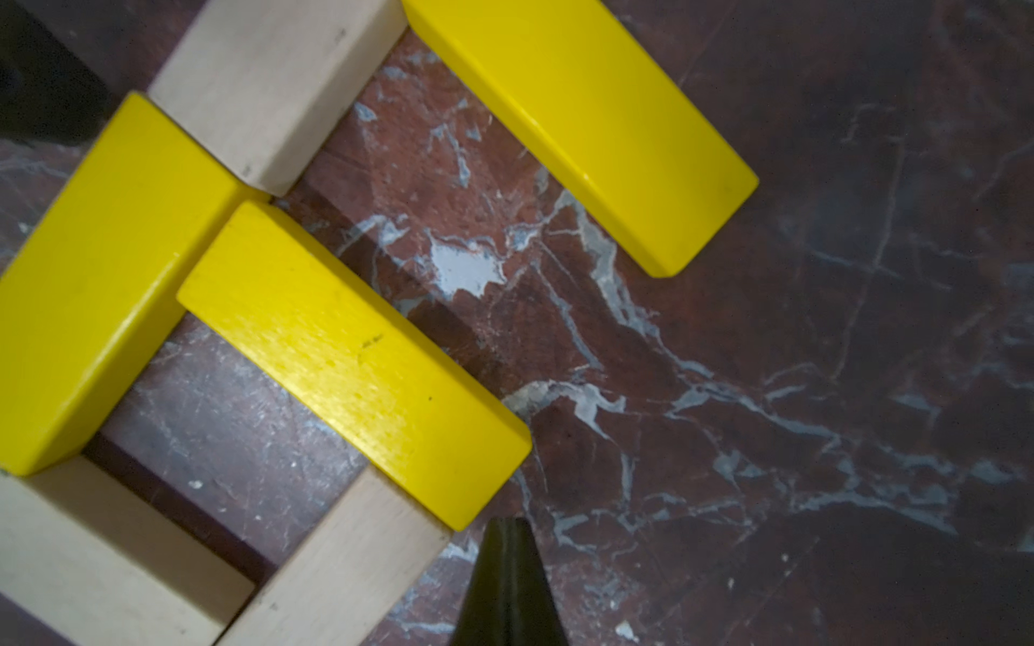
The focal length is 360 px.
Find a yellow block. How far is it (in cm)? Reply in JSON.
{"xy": [267, 288], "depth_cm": 8.8}
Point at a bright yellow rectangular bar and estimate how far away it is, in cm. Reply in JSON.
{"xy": [547, 59], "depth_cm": 8.3}
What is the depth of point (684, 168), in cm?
8.7
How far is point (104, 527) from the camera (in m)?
0.098
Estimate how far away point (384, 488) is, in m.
0.096
